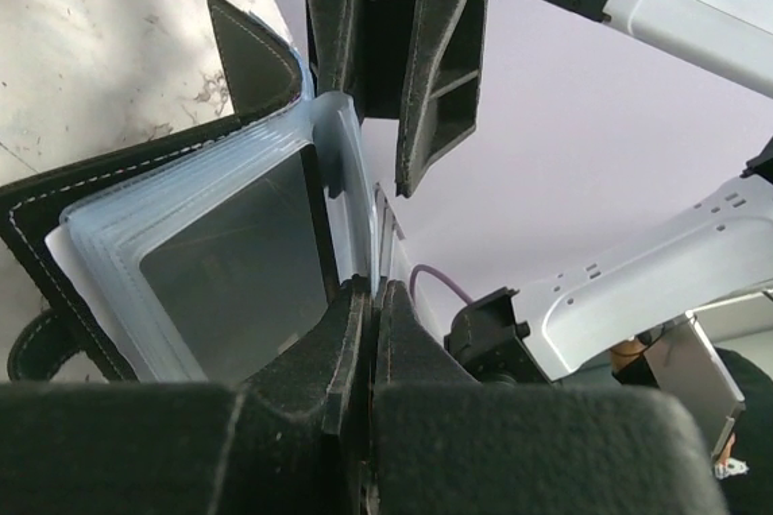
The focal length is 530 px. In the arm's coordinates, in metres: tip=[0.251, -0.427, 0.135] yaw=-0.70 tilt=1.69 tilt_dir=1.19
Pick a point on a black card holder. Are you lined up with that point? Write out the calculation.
Black card holder: pixel (50, 332)
Going straight down, the gripper lands at: (43, 399)
Offset right in the image: about -0.016 m
Offset up in the image: about 0.013 m
Image right, in the arm's axes = (cos(yaw), sin(yaw)) = (cos(-0.70), sin(-0.70)) = (0.765, -0.644)
Image up, in the arm's axes = (-sin(yaw), cos(yaw)) = (0.644, 0.765)
Move = offset right * image right + offset up * image up = -0.016 * (0.765, -0.644) + 0.013 * (0.644, 0.765) = (-0.004, 0.020) m
Target = tip + move = (0.251, -0.427) + (-0.004, 0.020) = (0.247, -0.407) m
Length of the move = sqrt((-0.004)^2 + 0.020^2) = 0.02040 m
Lined up (within 0.02 m)? 0.02040 >= 0.02, so no
